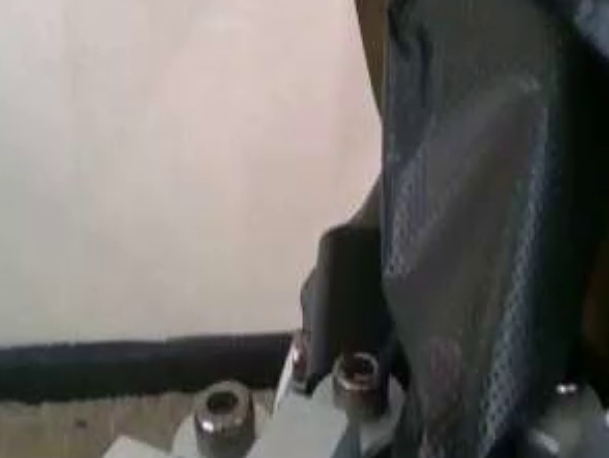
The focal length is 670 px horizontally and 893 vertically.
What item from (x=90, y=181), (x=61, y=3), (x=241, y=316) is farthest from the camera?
(x=241, y=316)

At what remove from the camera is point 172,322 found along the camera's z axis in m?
0.537

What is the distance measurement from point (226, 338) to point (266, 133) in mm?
167

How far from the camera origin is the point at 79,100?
0.405 metres

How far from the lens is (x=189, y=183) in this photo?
454 mm

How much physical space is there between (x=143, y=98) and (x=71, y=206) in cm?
8.5

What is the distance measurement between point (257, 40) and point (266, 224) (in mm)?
121

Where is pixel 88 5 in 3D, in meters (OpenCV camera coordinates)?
(-0.116, -0.091, 0.371)

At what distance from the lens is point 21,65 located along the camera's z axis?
38.6 centimetres

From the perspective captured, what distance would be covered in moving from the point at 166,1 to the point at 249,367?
270 mm

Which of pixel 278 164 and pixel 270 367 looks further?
pixel 270 367

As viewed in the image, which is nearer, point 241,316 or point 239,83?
point 239,83

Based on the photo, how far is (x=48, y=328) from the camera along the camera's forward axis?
520 millimetres

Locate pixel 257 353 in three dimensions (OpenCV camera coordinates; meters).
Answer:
(-0.037, 0.077, 0.566)

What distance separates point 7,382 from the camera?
536 mm

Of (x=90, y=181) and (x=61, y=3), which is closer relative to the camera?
(x=61, y=3)

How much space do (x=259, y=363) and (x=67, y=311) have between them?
15.6 centimetres

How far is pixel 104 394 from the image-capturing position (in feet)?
1.838

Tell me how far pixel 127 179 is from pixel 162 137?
0.035 meters

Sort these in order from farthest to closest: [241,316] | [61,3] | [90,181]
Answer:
[241,316], [90,181], [61,3]

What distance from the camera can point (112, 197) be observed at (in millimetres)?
453

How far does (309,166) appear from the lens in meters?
0.460

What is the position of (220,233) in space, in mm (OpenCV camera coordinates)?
(-58, 2, 486)
